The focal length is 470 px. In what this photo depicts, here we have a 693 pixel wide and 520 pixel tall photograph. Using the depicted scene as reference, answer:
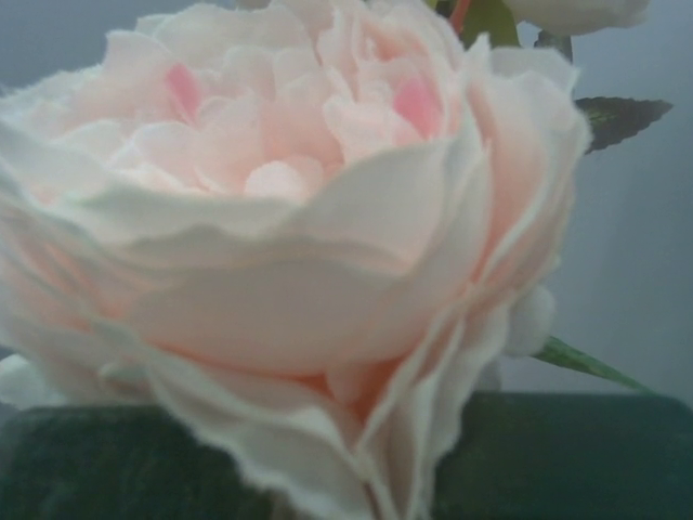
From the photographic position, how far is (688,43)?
0.453 meters

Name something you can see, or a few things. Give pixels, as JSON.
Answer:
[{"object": "pale pink rose", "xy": [266, 238]}]

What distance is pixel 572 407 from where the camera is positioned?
3.2 cm

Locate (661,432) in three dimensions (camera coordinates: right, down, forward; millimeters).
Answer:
(22, 12, 31)

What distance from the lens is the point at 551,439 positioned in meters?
0.031

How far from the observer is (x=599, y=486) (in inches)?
1.13

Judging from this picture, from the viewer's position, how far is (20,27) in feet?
1.580

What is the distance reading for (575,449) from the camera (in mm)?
30

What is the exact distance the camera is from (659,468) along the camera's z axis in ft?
0.096

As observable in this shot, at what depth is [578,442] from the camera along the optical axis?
31mm
